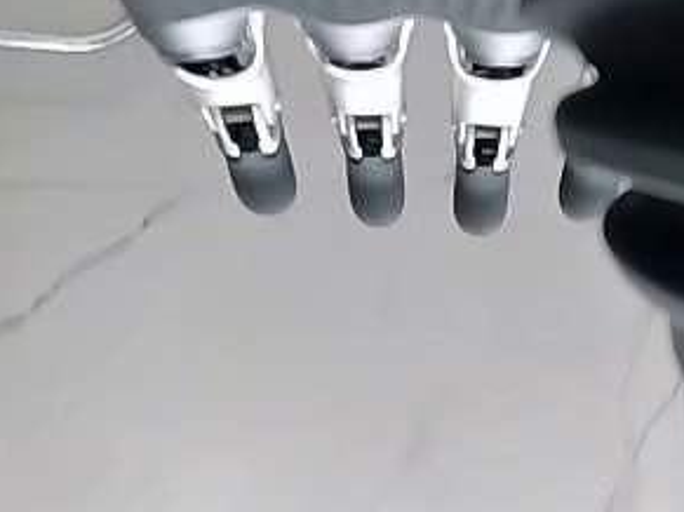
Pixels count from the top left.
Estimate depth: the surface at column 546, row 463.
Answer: Approximately 0.986 m.
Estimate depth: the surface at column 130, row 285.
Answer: Approximately 0.898 m.
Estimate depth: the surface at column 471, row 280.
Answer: Approximately 1.024 m.
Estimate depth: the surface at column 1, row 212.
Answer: Approximately 0.883 m.
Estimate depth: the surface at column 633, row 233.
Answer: Approximately 0.064 m.
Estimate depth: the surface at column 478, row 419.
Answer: Approximately 0.974 m.
